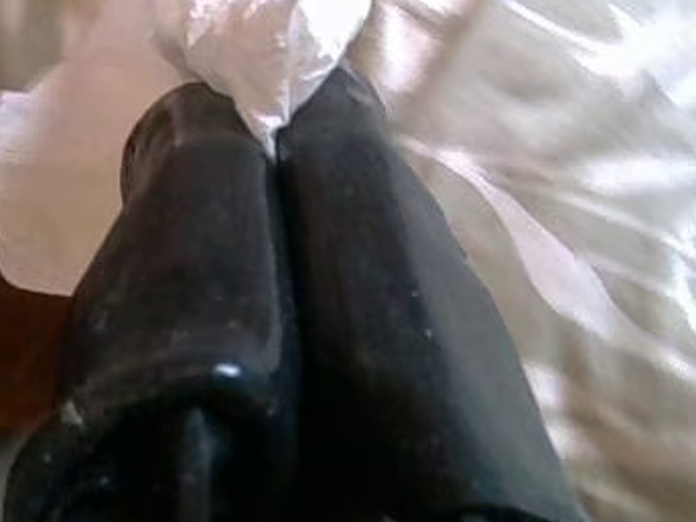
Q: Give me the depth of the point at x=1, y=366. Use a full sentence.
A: The estimated depth of the point at x=1, y=366 from the camera is 664 millimetres.
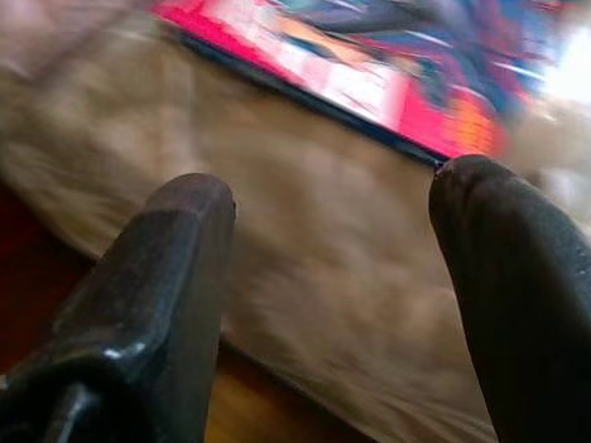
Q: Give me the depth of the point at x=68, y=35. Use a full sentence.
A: The estimated depth of the point at x=68, y=35 from the camera is 327 millimetres.
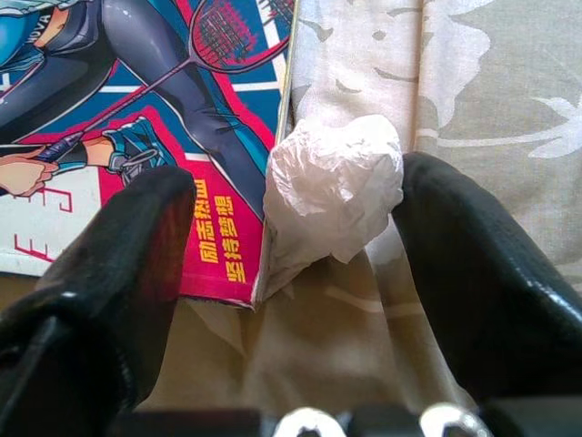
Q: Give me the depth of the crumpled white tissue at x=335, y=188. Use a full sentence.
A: The estimated depth of the crumpled white tissue at x=335, y=188 from the camera is 86 millimetres.
